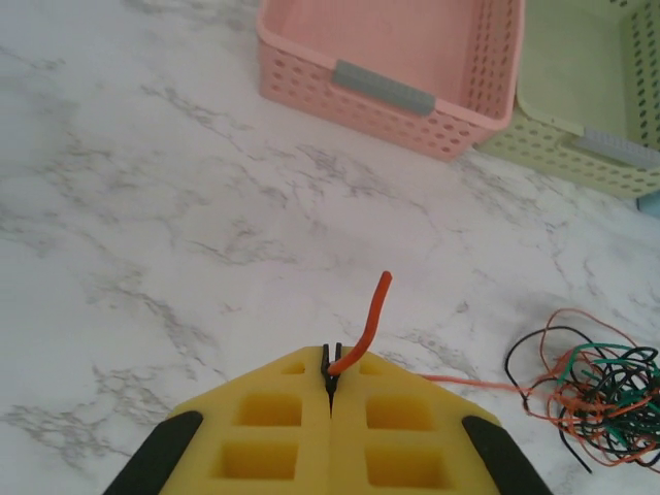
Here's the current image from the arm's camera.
quick q: pixel (586, 262) under 70cm from the cam?
[1] Yes [2] No

1

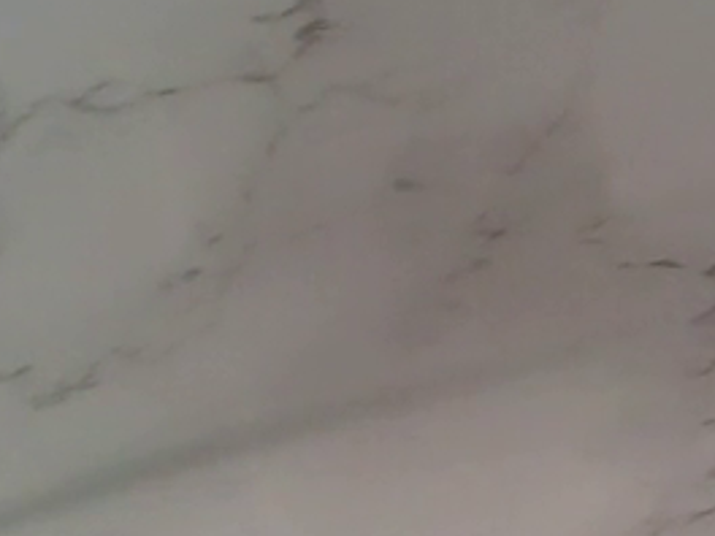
quick q: pixel (643, 399) under 10cm from the cam?
[1] Yes [2] No

2

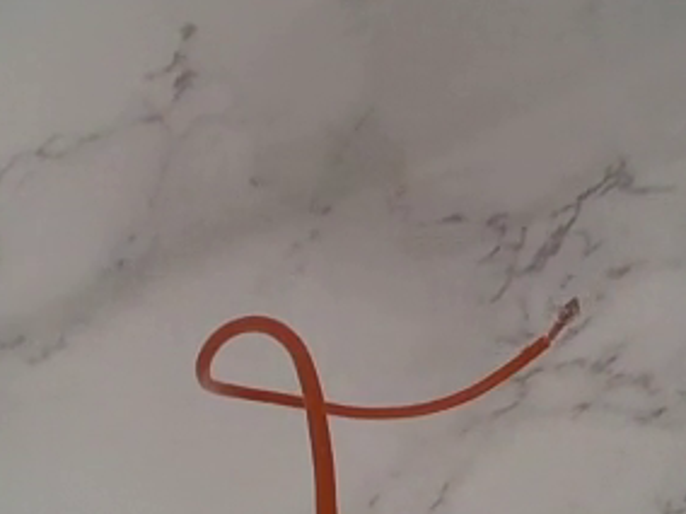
quick q: pixel (593, 293) under 40cm from the cam?
[1] No [2] Yes

2

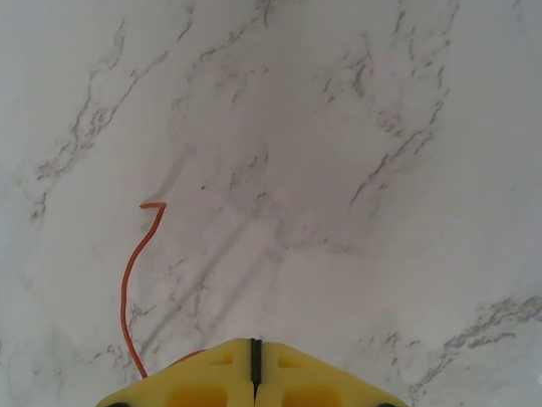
quick q: pixel (111, 152) under 7.9cm from the cam?
[1] Yes [2] No

2

